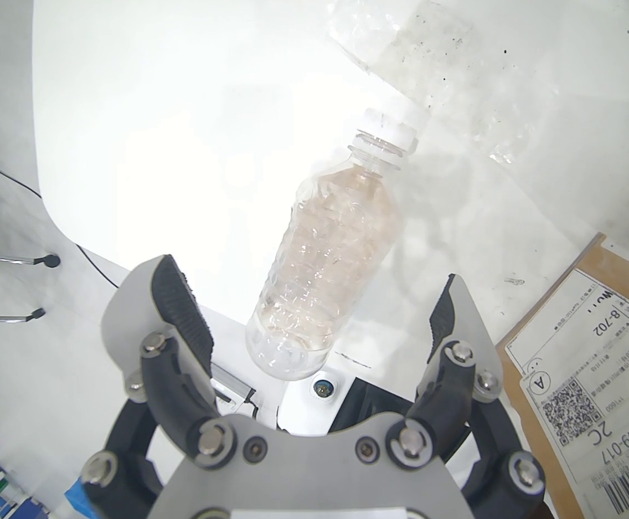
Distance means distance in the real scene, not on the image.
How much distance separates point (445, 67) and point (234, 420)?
0.642ft

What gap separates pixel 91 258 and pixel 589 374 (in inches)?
58.82

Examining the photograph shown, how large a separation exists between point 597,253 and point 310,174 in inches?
7.45

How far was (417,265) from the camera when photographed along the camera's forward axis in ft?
0.65

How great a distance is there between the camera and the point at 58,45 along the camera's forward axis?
19.2 centimetres

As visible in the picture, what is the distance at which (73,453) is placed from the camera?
171.0 centimetres

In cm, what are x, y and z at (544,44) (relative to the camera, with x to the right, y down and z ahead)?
(12.5, -11.8, 13.1)

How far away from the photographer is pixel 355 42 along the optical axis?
0.15 meters

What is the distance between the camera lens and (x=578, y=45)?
12.6cm

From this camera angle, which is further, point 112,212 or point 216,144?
point 112,212

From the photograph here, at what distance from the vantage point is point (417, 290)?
0.673 ft

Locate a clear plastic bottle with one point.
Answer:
(331,256)

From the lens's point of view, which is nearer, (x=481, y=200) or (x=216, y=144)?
(x=481, y=200)

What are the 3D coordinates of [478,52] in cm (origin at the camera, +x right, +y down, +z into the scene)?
(9.1, -11.6, 14.0)

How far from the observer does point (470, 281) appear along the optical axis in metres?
0.19

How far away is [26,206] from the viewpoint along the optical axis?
108.2 centimetres

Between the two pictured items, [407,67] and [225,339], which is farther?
[225,339]

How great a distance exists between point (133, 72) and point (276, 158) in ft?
0.42

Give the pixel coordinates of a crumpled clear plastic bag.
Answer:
(413, 51)
